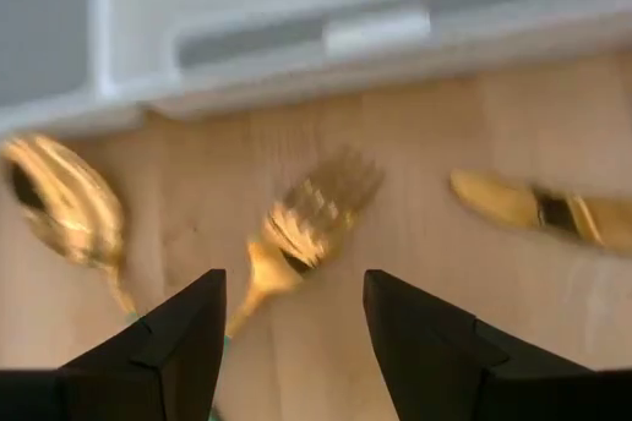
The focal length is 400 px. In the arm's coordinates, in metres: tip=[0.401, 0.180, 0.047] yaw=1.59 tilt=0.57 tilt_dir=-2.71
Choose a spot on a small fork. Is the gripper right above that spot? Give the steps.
Small fork: at (303, 228)
Going straight down, the gripper lands at: (325, 285)
Error right in the picture ≈ -0.006 m
Error up in the picture ≈ 0.020 m
Picture right, in the arm's axes = (cos(yaw), sin(yaw)) = (cos(1.59), sin(1.59)) = (-0.019, 1.000)
Picture up, in the arm's axes = (-sin(yaw), cos(yaw)) = (-1.000, -0.019)
Move = error right × picture right + error up × picture up = -0.006 × (-0.019, 1.000) + 0.020 × (-1.000, -0.019) = (-0.020, -0.006) m
Target = tip + move = (0.401, 0.180) + (-0.020, -0.006) = (0.381, 0.174) m
Distance to move = √((-0.020)² + (-0.006)²) = 0.021 m
Lined up (within 0.02 m)? 0.021 ≥ 0.02, so no
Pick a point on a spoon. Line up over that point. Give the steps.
Spoon: at (64, 212)
Going straight down, the gripper lands at: (325, 285)
Error right in the picture ≈ -0.108 m
Error up in the picture ≈ 0.031 m
Picture right, in the arm's axes = (cos(yaw), sin(yaw)) = (cos(1.59), sin(1.59)) = (-0.019, 1.000)
Picture up, in the arm's axes = (-sin(yaw), cos(yaw)) = (-1.000, -0.019)
Move = error right × picture right + error up × picture up = -0.108 × (-0.019, 1.000) + 0.031 × (-1.000, -0.019) = (-0.029, -0.109) m
Target = tip + move = (0.401, 0.180) + (-0.029, -0.109) = (0.372, 0.071) m
Distance to move = √((-0.029)² + (-0.109)²) = 0.113 m
Already lined up (within 0.02 m)? 0.113 ≥ 0.02, so no
